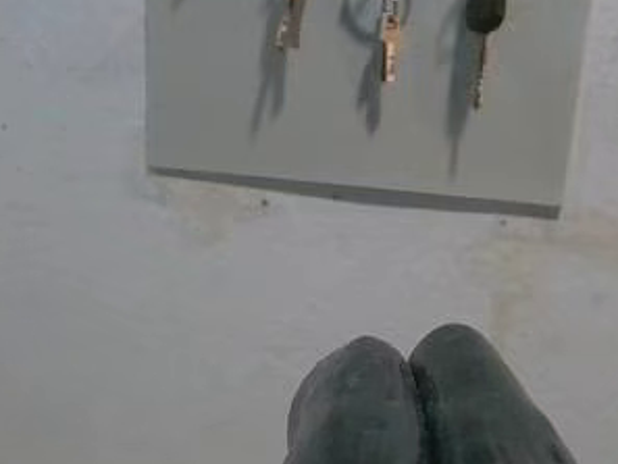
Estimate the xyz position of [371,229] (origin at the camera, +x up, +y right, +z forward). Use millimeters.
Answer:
(2, 44, 591)

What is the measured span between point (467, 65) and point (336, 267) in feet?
0.54

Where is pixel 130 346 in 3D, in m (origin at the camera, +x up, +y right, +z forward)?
(-0.091, -0.142, 0.673)

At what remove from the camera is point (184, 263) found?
642 millimetres

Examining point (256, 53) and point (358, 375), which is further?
point (256, 53)

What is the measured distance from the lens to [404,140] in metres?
0.57

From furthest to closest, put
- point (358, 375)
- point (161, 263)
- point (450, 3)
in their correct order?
point (161, 263) → point (450, 3) → point (358, 375)

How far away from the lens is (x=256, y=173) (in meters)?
0.61

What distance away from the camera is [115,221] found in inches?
25.72

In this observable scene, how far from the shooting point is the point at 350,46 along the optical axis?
1.850 feet

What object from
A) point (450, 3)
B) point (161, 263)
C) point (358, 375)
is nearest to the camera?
point (358, 375)

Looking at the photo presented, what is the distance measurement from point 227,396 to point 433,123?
263 millimetres

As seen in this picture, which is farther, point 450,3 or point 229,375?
point 229,375

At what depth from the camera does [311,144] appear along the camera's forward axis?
588 mm

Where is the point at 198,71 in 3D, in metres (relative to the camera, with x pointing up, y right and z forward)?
(0.110, -0.076, 0.603)

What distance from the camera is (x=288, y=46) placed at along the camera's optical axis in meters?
0.58

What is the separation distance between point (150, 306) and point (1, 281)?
0.14 meters

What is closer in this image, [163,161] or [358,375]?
[358,375]

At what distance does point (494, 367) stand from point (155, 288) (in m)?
0.59

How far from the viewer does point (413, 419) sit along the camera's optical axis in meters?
0.07

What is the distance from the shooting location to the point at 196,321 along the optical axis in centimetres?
65.0

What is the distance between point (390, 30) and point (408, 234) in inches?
5.28

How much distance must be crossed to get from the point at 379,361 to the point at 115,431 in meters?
0.65
